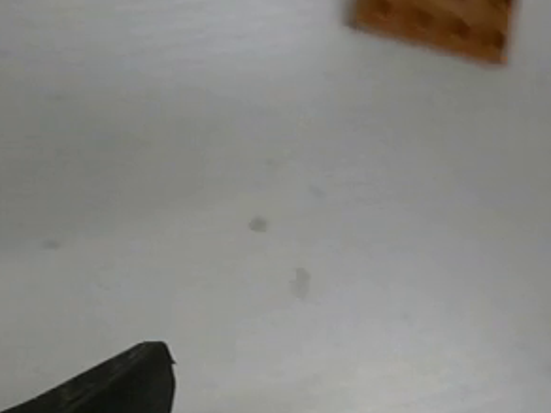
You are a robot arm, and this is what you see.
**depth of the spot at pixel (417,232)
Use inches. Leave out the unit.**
11.3

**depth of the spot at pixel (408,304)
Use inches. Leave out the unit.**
11.3

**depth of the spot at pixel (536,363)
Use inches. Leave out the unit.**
11.9

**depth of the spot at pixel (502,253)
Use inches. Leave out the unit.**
11.6

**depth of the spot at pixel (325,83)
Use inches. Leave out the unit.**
10.9

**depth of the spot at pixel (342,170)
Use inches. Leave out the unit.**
11.0

